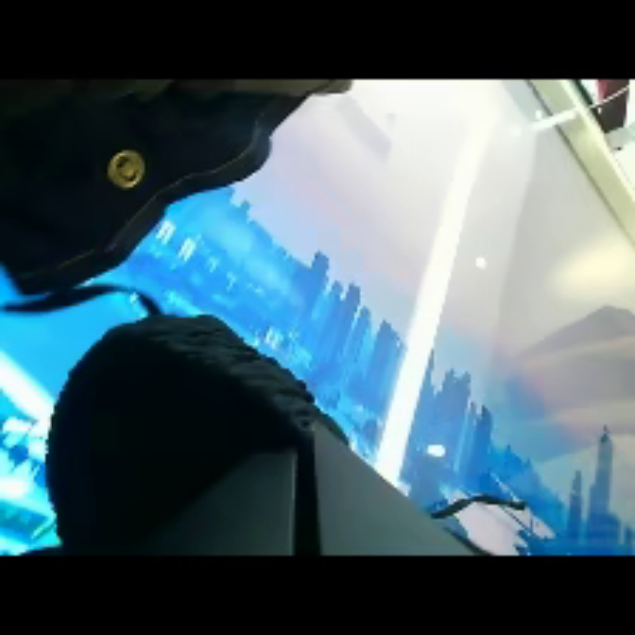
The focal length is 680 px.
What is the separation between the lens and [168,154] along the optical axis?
38.2 cm

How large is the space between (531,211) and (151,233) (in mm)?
513

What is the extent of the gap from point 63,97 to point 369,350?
35.7 centimetres

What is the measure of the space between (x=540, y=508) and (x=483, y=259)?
254mm

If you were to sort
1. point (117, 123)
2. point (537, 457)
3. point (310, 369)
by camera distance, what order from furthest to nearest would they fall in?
point (537, 457) > point (310, 369) > point (117, 123)

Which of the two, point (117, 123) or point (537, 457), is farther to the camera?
point (537, 457)

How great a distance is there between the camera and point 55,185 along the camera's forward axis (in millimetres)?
329

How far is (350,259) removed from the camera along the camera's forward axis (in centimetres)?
55.5

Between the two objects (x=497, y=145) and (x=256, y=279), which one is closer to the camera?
(x=256, y=279)

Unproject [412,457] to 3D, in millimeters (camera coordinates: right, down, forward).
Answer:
(95, 106, 557)

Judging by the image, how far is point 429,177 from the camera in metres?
0.657

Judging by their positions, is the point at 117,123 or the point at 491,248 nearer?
the point at 117,123

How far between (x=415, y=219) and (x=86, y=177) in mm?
356

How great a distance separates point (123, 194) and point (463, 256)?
399mm

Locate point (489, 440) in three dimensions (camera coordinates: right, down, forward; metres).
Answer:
(0.180, 0.105, 0.635)

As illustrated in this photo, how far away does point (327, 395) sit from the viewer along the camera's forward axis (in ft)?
1.661

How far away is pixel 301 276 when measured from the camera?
0.514m

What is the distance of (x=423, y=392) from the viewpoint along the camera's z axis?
1.917 feet

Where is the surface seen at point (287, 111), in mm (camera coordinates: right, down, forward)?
(-6, -149, 469)

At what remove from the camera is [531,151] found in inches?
32.02

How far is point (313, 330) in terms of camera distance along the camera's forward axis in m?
0.511

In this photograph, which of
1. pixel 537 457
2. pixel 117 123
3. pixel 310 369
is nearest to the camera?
pixel 117 123

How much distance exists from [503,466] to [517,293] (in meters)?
0.193
